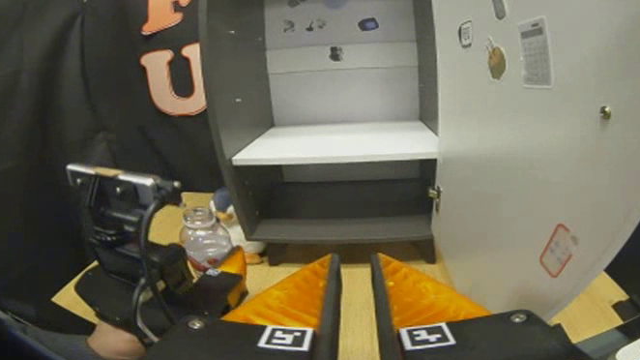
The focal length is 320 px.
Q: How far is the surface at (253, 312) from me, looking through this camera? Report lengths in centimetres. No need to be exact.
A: 10 centimetres
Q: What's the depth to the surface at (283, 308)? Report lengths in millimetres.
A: 109 millimetres
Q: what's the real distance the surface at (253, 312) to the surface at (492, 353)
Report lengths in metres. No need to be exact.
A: 0.08 metres
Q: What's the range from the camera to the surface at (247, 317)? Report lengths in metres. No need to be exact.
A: 0.10 metres
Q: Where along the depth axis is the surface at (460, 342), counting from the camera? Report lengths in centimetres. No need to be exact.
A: 7 centimetres
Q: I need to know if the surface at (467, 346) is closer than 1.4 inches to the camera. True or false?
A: false
